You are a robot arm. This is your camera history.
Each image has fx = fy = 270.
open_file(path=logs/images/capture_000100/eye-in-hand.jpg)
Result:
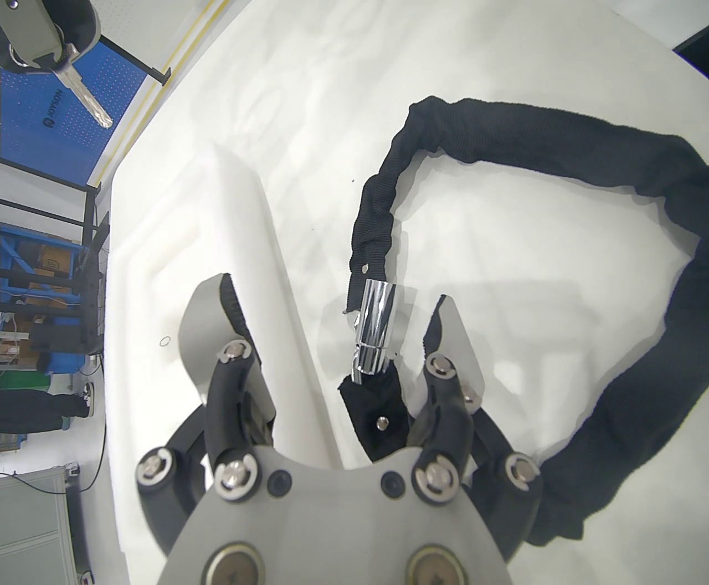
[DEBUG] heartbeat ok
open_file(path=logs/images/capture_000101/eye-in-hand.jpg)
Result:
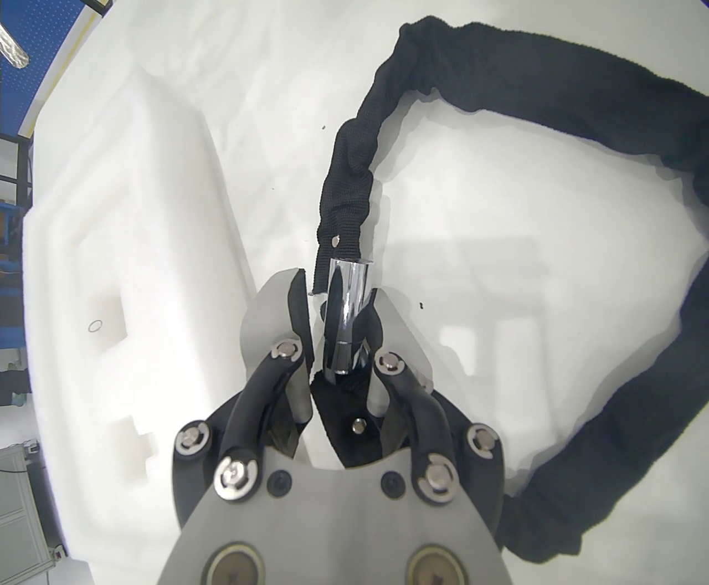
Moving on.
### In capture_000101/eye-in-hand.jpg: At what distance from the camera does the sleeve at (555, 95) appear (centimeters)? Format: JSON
{"answer_cm": 9.4}

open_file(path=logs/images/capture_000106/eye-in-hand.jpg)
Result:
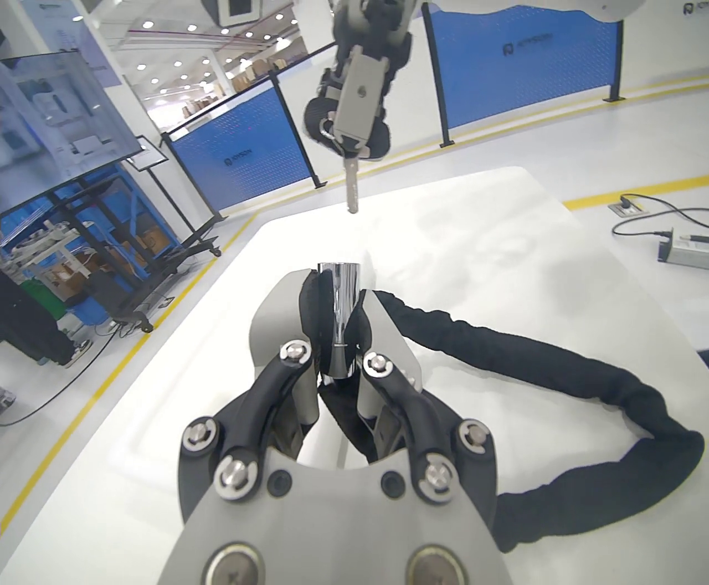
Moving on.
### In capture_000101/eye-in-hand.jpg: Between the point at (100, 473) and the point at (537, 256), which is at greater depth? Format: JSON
{"answer": "point at (100, 473)"}

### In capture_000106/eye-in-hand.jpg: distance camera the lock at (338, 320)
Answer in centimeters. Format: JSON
{"answer_cm": 11.3}

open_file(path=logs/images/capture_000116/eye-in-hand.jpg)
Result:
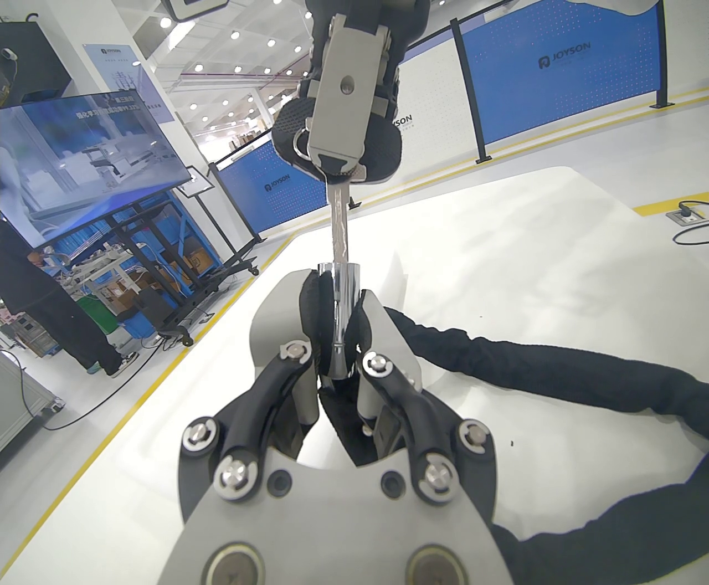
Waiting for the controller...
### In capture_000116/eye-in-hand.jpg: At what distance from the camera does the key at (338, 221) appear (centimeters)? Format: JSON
{"answer_cm": 11.5}

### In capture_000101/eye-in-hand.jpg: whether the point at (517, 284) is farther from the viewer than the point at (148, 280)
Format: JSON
{"answer": false}

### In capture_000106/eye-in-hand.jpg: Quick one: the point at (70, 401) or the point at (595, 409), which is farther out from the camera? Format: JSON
{"answer": "point at (70, 401)"}

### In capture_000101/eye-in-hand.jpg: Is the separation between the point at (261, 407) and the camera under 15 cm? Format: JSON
{"answer": true}

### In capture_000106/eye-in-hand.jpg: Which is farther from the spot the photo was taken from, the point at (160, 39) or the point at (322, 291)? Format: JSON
{"answer": "point at (160, 39)"}

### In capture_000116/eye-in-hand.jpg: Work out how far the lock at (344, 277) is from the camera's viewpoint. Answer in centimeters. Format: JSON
{"answer_cm": 11.5}

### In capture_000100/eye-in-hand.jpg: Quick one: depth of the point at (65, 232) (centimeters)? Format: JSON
{"answer_cm": 240.2}

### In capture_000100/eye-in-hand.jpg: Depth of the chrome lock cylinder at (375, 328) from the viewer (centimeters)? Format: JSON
{"answer_cm": 13.7}

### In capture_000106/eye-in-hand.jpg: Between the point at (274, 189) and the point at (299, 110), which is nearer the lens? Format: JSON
{"answer": "point at (299, 110)"}

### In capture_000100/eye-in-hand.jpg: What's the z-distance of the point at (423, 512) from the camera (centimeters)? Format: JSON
{"answer_cm": 5.4}

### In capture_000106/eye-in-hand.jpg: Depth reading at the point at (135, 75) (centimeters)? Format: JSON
{"answer_cm": 340.5}

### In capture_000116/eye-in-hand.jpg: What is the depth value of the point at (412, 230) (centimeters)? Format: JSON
{"answer_cm": 47.4}

